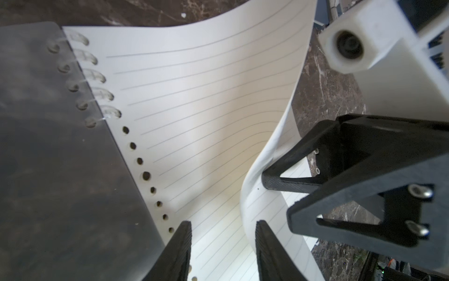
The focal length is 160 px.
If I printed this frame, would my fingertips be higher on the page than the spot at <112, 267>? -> Yes.
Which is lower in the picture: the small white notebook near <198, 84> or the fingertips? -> The fingertips.
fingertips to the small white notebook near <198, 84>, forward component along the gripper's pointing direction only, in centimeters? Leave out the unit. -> 6.9
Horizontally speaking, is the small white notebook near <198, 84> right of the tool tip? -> No.
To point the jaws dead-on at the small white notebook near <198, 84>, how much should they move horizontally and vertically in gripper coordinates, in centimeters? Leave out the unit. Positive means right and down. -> [-1.9, -6.8]
